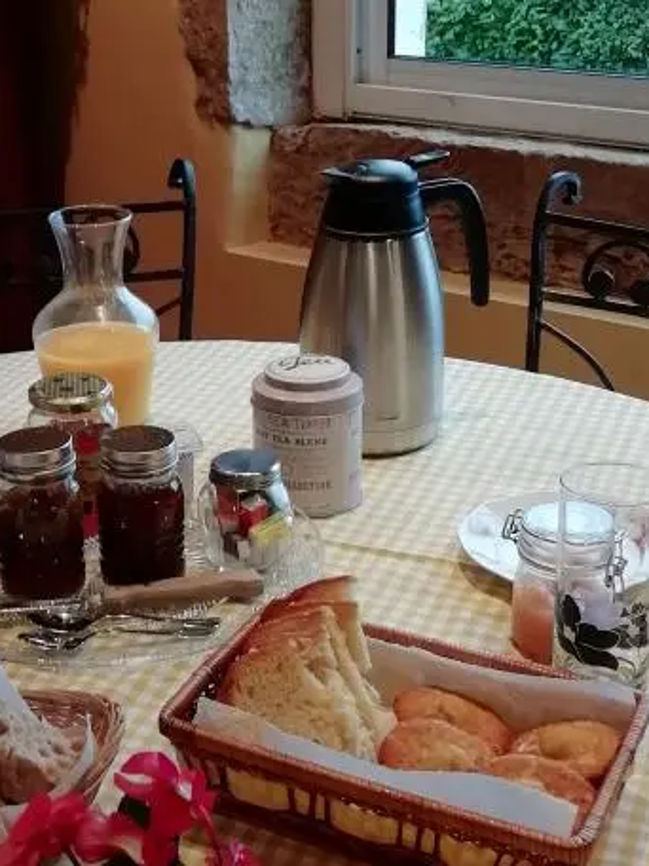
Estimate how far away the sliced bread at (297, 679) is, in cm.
84.2
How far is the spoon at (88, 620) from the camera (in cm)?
104.5
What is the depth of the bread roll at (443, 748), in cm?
81.9
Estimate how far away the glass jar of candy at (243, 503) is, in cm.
110.7
